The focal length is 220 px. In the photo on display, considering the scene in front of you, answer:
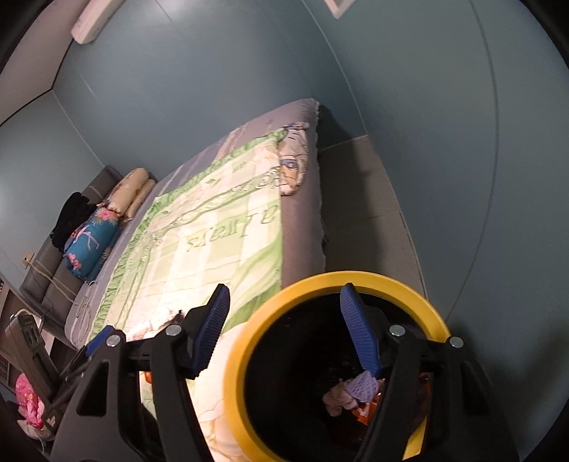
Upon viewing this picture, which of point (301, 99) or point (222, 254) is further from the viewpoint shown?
point (301, 99)

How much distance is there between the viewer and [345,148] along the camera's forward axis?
1.55 metres

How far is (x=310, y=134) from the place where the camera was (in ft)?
3.25

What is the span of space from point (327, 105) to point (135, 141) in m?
1.89

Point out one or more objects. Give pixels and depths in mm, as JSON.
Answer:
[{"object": "bin", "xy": [245, 355], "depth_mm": 255}]

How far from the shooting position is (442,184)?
30.5 centimetres

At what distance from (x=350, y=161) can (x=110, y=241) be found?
2.02m

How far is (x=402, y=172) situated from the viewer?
674 mm

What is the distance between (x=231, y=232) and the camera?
0.58m

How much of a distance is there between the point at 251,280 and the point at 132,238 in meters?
1.21

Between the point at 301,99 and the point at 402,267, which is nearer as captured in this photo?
the point at 402,267

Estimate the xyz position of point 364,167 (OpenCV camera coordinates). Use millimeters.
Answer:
(499, -401, 1288)

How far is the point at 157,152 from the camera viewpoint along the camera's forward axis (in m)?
1.83

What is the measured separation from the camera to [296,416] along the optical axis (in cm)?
25.9

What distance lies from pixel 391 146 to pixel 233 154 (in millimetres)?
713

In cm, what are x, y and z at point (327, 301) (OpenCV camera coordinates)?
(5.6, 9.5, 27.9)

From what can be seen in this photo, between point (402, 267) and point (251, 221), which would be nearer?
point (251, 221)

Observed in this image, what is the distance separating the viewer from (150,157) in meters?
1.88
